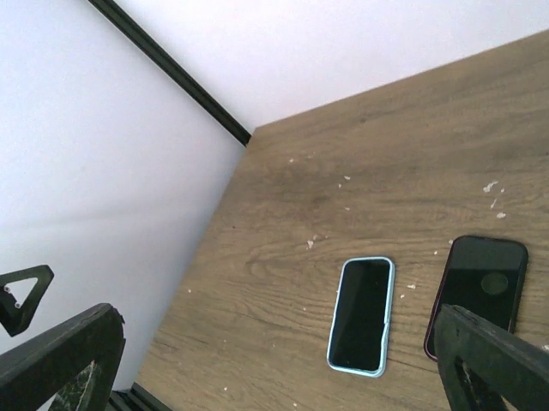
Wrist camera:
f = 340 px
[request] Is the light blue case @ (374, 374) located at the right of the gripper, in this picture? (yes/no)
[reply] Yes
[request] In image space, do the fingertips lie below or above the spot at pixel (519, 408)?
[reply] Above
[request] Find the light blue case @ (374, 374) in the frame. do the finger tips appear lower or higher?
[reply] Higher
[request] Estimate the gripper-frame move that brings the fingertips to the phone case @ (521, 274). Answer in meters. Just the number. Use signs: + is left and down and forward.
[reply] [-0.253, 0.139, 0.213]
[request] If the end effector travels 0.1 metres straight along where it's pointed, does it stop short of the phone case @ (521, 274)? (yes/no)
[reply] Yes
